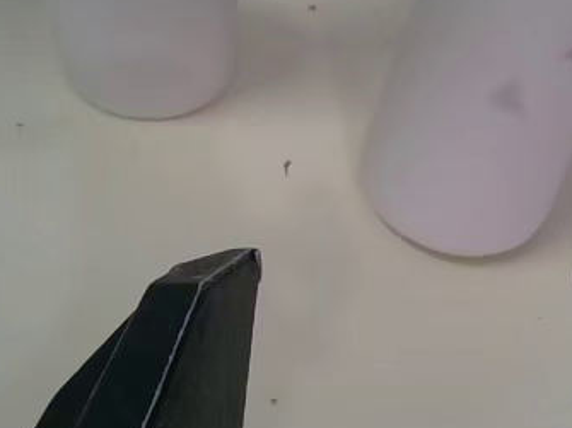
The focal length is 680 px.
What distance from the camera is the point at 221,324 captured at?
82 millimetres

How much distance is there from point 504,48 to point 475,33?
0.033 ft

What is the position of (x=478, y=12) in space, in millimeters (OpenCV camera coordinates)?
(57, -59, 192)

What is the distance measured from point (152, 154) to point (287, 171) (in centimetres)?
5.6

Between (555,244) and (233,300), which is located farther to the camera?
(555,244)

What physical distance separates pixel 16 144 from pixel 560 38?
0.21 meters

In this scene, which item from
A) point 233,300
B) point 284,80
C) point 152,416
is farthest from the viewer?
point 284,80

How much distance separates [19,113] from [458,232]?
18.8 centimetres

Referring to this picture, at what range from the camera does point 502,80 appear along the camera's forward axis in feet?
0.65

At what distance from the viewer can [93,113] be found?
29.8cm

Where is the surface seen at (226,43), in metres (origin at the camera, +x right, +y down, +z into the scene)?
(-0.025, -0.073, 0.292)

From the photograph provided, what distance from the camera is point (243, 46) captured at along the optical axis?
0.33m

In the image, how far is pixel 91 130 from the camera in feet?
0.96

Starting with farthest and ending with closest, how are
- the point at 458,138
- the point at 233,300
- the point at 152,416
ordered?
the point at 458,138 > the point at 233,300 > the point at 152,416

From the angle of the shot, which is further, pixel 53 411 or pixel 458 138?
pixel 458 138

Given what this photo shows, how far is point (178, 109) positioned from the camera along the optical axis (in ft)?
0.96

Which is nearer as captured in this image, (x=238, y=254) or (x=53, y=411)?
(x=53, y=411)

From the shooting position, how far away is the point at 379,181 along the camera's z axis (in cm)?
25.6

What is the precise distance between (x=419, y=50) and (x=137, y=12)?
10.5cm

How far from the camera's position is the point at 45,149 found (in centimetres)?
28.4

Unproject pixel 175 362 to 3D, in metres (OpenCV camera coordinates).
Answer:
(-0.011, 0.015, 0.068)

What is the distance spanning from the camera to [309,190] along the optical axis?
11.19 inches

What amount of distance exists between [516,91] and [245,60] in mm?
162
